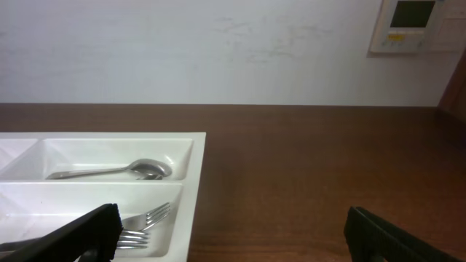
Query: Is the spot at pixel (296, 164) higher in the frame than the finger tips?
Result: Yes
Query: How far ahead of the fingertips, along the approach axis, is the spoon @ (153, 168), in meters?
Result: About 0.238 m
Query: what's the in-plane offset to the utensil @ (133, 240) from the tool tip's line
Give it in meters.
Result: 0.111 m to the left, 0.152 m down
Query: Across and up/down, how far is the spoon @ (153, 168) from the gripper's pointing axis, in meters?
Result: 0.123 m to the left, 0.136 m down
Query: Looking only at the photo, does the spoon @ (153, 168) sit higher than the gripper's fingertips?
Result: Yes
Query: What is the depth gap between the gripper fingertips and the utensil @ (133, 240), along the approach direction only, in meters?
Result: About 0.117 m
